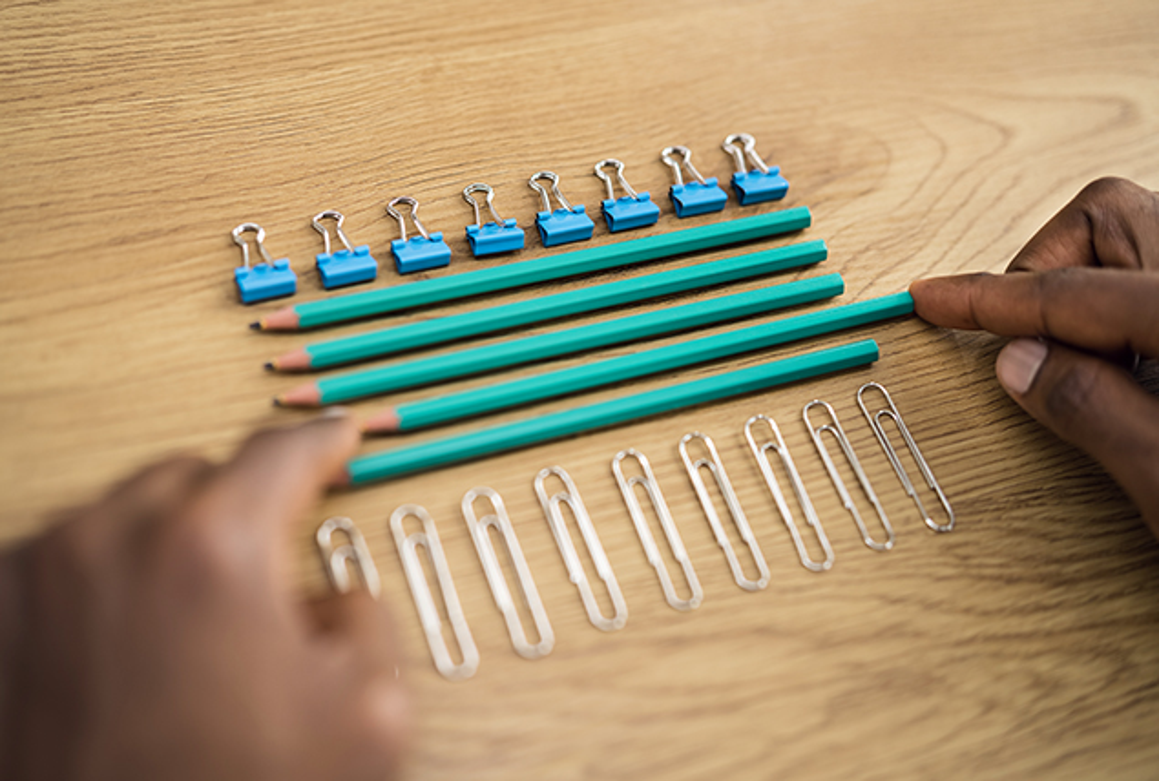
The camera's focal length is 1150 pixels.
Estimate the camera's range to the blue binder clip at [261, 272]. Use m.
0.342m
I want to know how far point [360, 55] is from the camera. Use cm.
39.4cm
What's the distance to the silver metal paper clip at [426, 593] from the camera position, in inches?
12.2in
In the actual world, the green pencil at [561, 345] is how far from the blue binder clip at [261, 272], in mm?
92mm
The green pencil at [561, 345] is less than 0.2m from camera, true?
no
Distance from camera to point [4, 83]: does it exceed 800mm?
no
